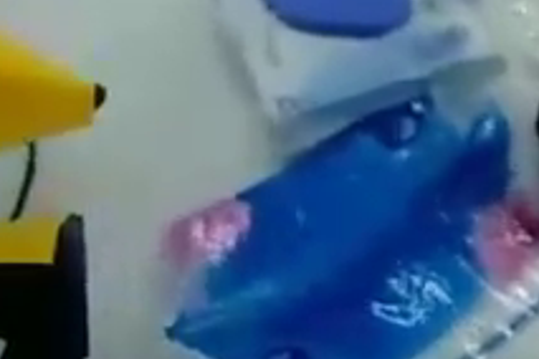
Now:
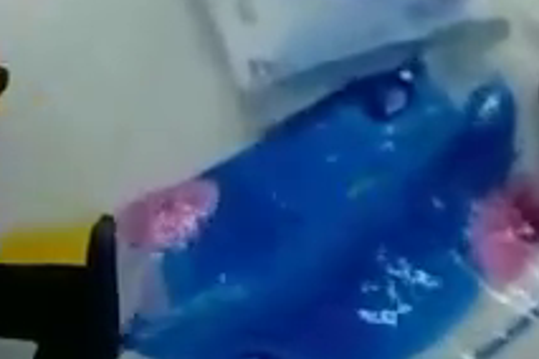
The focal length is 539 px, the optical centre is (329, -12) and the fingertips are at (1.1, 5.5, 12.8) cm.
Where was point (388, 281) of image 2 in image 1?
[402, 283]
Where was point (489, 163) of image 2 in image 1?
[488, 179]
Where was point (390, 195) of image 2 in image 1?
[402, 209]
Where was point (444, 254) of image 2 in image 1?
[450, 258]
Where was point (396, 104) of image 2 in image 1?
[408, 132]
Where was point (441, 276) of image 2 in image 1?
[449, 278]
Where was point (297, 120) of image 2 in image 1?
[320, 147]
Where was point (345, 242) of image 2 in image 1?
[364, 250]
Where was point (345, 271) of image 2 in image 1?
[364, 275]
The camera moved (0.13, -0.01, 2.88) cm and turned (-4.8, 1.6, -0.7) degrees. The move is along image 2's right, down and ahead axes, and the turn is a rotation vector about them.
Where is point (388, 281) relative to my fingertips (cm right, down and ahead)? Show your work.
Match in image 1: (402, 283)
Lens distortion: too large to triangulate
Depth by eye ≈ 14.3 cm
Right of the camera ≈ 1.8 cm
Down from the camera ≈ 8.8 cm
Offset = (right, down, depth) - fingertips = (1.8, 8.8, 14.3) - (1.1, 5.5, 12.8) = (0.7, 3.3, 1.5) cm
Between the fingers? no
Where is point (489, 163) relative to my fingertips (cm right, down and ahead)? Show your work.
Match in image 1: (488, 179)
Lens distortion: too large to triangulate
Depth by eye ≈ 15.0 cm
Right of the camera ≈ 4.8 cm
Down from the camera ≈ 5.2 cm
Offset = (right, down, depth) - fingertips = (4.8, 5.2, 15.0) - (1.1, 5.5, 12.8) = (3.7, -0.3, 2.2) cm
Between the fingers? no
